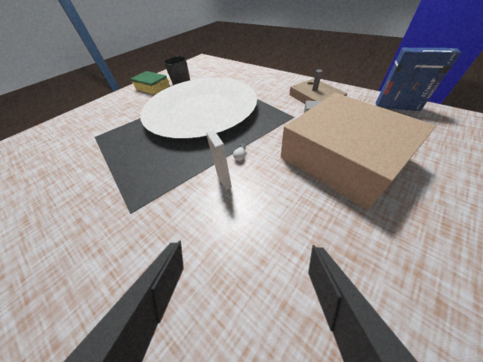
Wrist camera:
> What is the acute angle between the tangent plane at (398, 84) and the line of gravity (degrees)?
0
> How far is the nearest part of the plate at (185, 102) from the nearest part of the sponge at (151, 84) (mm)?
49
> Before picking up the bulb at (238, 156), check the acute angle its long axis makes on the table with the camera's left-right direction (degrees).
70
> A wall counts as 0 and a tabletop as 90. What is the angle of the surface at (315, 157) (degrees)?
0
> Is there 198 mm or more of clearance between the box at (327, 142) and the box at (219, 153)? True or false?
False
